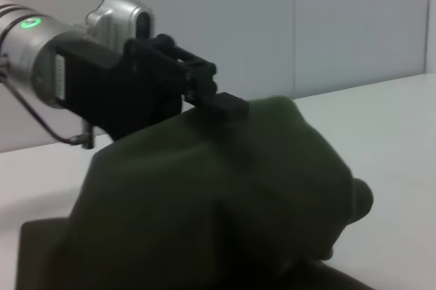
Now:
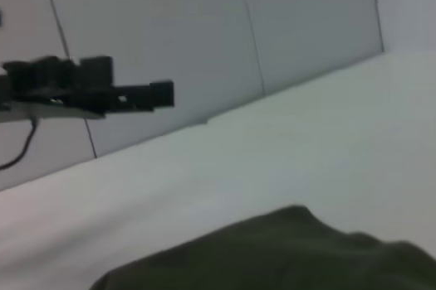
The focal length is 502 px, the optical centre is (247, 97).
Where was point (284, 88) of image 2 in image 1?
[315, 92]
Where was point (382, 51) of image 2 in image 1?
[423, 71]
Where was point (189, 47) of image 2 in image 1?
[227, 37]
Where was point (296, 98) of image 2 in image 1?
[326, 105]
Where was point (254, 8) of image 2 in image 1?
[299, 7]
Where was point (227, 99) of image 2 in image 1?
[256, 94]
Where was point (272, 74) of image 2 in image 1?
[306, 76]
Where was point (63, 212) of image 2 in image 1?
[74, 185]
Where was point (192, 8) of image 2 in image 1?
out of view
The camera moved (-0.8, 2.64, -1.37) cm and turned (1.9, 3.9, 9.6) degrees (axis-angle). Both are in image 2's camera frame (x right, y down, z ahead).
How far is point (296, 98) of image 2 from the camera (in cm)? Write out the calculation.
Match in image 1: (326, 105)
Lens distortion: small
Without the rotation = (326, 105) rotated by (-1.9, -3.9, -9.6) degrees = (293, 111)
Shift in y = 111 - 98 = 13 px
Pixels from centre = 111 - 97 = 14 px
Depth = (focal length * move down - pixels from centre * move ahead) / shift = (502 * 2.64 - 14 * (-1.37)) / 13 = (1325.28 - (-19.18)) / 13 = 1344.46 / 13 = 103.4 cm
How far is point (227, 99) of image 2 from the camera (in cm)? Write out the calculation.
Match in image 1: (256, 94)
Lens distortion: small
Without the rotation = (256, 94) rotated by (-1.9, -3.9, -9.6) degrees = (223, 112)
Shift in y = 112 - 99 = 13 px
Pixels from centre = 112 - 97 = 15 px
Depth = (focal length * move down - pixels from centre * move ahead) / shift = (502 * 2.64 - 15 * (-1.37)) / 13 = (1325.28 - (-20.55)) / 13 = 1345.83 / 13 = 103.5 cm
